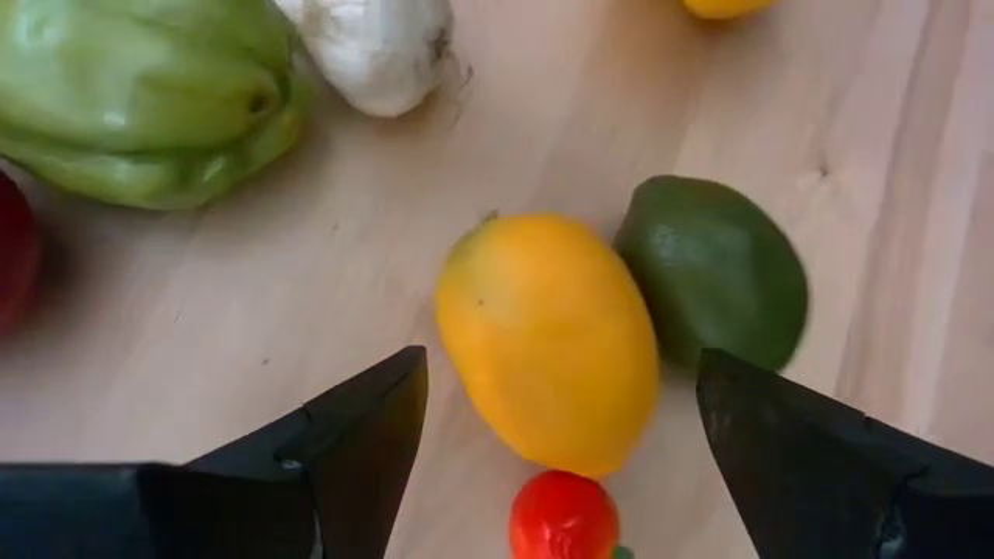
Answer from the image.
Split the photo with one vertical cut so the orange-yellow mango-like fruit at 547,342 and the green avocado land in different parts: is the orange-yellow mango-like fruit at 547,342 in the right or left part? Left.
To bring the tiny red tomato at 563,516 toward the green avocado, should the gripper drag it rightward in the image? Yes.
